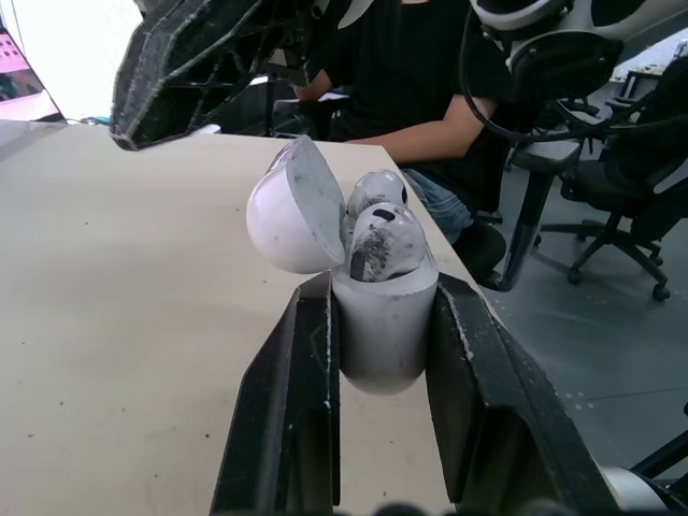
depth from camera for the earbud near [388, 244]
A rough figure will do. Roughly 7 cm
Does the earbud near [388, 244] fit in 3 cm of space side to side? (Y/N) Y
